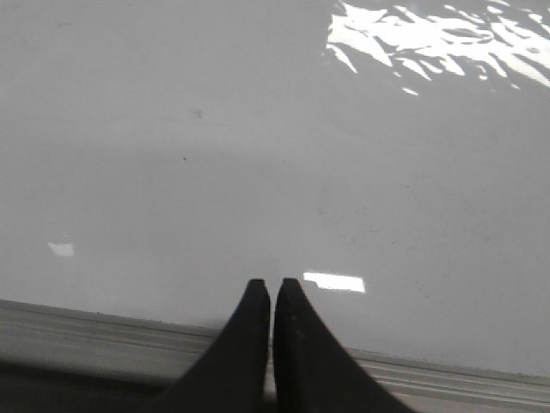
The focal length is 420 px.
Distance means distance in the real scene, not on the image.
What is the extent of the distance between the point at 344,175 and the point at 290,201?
2.3 centimetres

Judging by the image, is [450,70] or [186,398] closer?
[186,398]

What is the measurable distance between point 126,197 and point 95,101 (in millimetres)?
40

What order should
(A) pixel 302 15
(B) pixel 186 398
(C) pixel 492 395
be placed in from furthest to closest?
1. (A) pixel 302 15
2. (C) pixel 492 395
3. (B) pixel 186 398

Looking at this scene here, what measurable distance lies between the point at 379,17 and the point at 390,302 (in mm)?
111

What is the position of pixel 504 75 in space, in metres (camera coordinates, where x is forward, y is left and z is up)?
(0.167, -0.089, 0.045)

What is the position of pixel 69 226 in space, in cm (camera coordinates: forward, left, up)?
(15.9, 7.7, -1.4)

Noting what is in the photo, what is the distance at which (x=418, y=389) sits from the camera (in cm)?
14.8

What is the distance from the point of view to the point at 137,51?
0.554 ft

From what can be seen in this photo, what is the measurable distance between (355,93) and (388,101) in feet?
0.044

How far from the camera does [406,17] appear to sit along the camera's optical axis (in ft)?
0.559

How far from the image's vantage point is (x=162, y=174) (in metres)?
0.162

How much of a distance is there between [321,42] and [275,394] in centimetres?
12.7

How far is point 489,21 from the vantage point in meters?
0.170

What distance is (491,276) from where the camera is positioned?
158 mm

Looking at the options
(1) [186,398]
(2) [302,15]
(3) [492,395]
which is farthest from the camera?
(2) [302,15]

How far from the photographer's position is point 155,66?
0.168 m

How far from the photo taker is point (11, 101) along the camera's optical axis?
0.544 feet

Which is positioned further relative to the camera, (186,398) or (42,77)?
(42,77)

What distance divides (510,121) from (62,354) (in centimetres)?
18.5

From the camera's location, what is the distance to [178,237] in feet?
0.521

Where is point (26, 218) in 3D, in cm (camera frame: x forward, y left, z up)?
(15.9, 9.3, -1.1)
